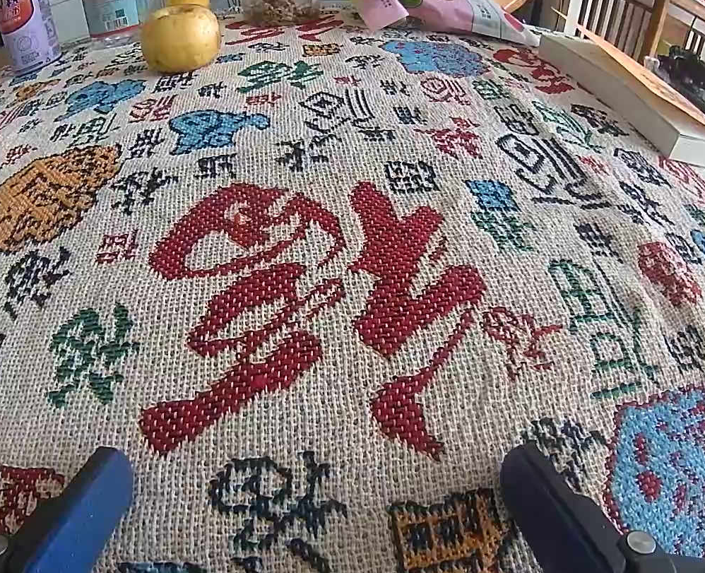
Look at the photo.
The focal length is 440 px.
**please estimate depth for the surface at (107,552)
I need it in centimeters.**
I'd say 8.2 cm.

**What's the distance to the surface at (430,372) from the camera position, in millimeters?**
Estimated at 126 mm.

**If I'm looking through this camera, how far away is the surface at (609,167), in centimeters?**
Estimated at 21.9 cm.

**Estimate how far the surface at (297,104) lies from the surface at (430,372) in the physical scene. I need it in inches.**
Close to 7.1 in.

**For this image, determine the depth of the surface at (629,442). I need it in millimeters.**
The surface at (629,442) sits about 111 mm away.

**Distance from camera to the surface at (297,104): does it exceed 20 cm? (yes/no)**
Yes.

